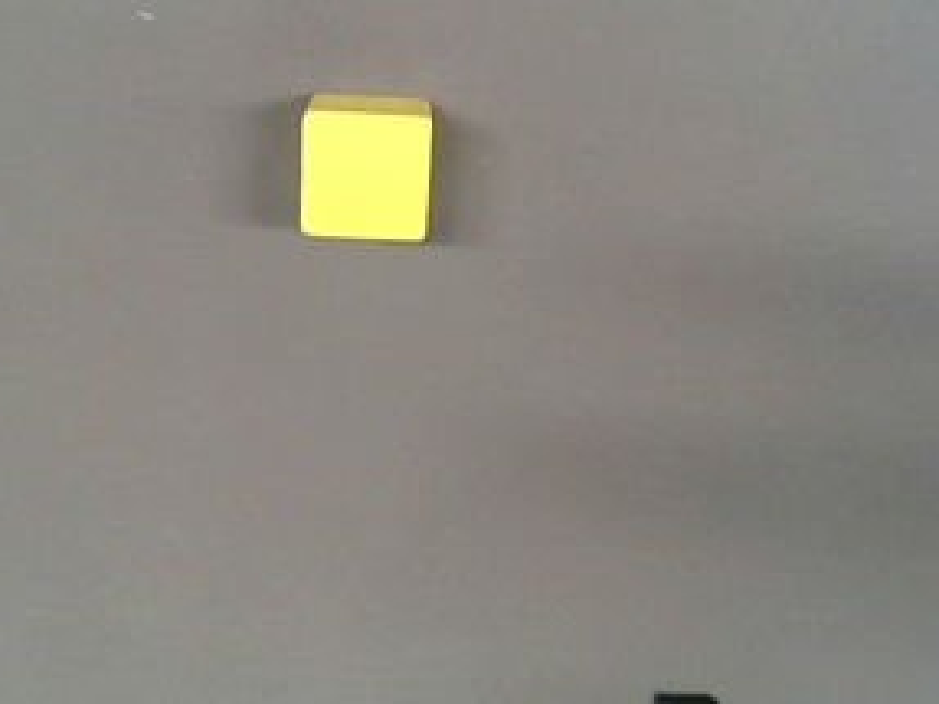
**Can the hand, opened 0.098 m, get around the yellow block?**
yes

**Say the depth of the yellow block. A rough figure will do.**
0.50 m

